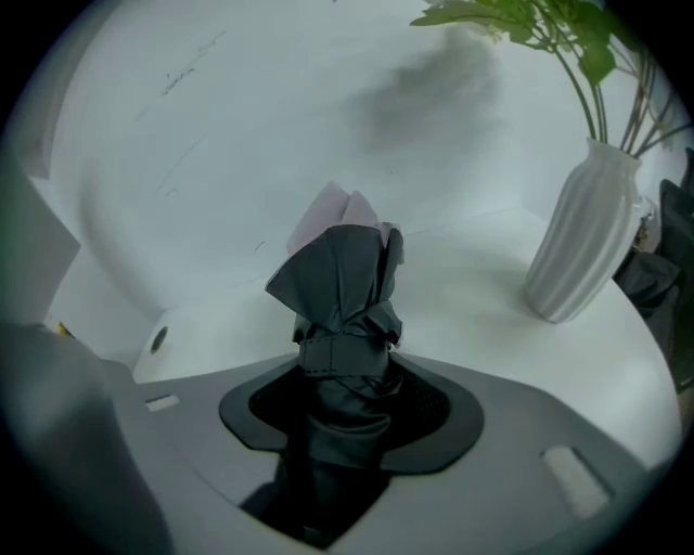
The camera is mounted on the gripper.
3D dist the surface at <355, 417> to the folded dark umbrella at pixel <343, 282>:
7.3 cm.
the surface at <332, 335> camera range:
8.7 cm.
nearest to cam (the folded dark umbrella at pixel <343, 282>|the surface at <405, 171>):
The folded dark umbrella at pixel <343, 282>.
depth at the surface at <355, 417>:
6.8 cm.
the surface at <373, 298> depth from viewpoint:
9.6 cm.
the surface at <403, 198> camera distance:
17.2 cm.
depth reading for the surface at <295, 300>:
9.3 cm.
